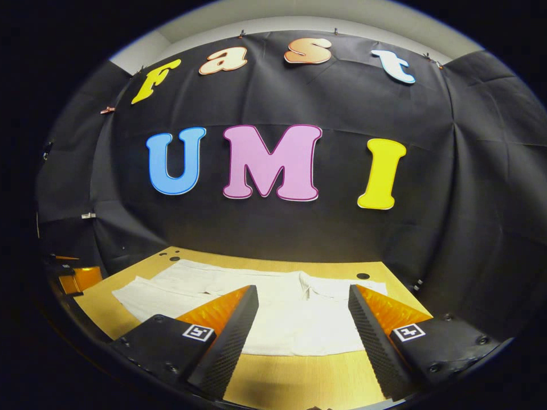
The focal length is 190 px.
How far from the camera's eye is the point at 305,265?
0.731 m

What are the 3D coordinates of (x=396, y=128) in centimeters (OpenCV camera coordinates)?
(42.9, -32.6, 49.7)

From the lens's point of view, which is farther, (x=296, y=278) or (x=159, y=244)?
(x=159, y=244)

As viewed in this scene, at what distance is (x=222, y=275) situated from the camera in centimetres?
62.3

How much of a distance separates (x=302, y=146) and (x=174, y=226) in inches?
27.81

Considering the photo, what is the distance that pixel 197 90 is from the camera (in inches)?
22.12

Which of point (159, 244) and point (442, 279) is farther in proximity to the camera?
point (159, 244)

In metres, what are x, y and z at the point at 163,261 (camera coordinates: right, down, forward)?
(-0.511, 0.275, 0.681)

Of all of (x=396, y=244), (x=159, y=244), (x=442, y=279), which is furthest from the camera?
(x=159, y=244)

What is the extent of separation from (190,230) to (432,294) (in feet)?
3.724

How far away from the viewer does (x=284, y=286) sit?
547 mm

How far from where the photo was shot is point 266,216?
0.701 meters

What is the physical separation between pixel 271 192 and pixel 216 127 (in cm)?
35.6

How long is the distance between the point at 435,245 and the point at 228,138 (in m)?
0.995

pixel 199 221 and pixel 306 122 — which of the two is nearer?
pixel 306 122

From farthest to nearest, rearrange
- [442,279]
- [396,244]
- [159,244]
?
[159,244] → [396,244] → [442,279]

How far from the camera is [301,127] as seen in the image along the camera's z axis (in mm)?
559

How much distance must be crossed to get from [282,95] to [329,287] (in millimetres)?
767

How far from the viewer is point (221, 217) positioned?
28.91 inches

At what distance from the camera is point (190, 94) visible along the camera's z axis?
571mm

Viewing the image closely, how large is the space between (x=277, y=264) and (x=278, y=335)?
1.364ft

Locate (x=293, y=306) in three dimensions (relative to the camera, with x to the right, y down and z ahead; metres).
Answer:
(0.044, 0.326, 0.442)

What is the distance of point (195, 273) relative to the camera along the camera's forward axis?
0.612 m
